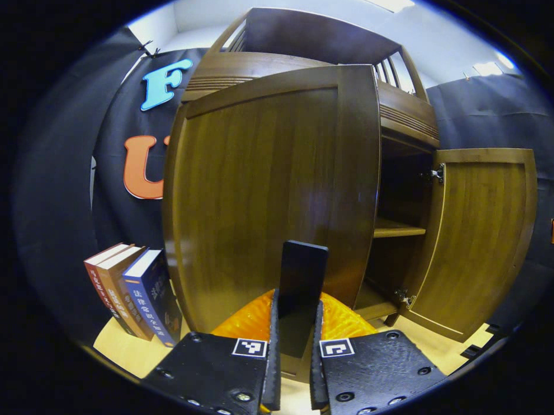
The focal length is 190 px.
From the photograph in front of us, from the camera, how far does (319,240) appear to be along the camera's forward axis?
14.2 centimetres

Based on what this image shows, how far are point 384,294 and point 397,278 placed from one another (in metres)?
0.090

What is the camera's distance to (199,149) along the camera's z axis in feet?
0.661

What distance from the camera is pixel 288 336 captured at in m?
0.109

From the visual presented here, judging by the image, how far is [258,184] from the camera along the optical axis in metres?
0.167

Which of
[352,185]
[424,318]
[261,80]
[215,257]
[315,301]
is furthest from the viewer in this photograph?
[424,318]

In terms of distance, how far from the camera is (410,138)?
28.3 cm

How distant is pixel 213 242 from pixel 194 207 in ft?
0.171

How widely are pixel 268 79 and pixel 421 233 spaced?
1.424ft

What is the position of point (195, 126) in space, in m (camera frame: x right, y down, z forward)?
(-0.106, -0.115, 0.203)

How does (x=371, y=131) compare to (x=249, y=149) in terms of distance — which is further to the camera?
(x=249, y=149)

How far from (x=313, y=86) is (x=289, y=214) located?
0.132 m

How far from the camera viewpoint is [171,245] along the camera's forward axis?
23.5cm

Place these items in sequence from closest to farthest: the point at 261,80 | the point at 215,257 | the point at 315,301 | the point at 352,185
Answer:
the point at 315,301 → the point at 352,185 → the point at 261,80 → the point at 215,257

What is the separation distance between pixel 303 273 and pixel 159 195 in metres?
0.724

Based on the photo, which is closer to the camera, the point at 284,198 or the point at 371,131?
the point at 371,131

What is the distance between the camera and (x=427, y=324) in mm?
268

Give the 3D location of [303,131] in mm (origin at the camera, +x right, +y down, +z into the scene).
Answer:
(21, -72, 143)

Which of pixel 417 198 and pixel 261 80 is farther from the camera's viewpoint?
pixel 417 198

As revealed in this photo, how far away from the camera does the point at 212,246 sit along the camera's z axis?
0.200 meters

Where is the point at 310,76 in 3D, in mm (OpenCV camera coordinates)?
(26, -138, 131)

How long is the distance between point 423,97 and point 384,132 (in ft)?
0.865

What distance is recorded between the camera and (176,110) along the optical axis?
612 mm
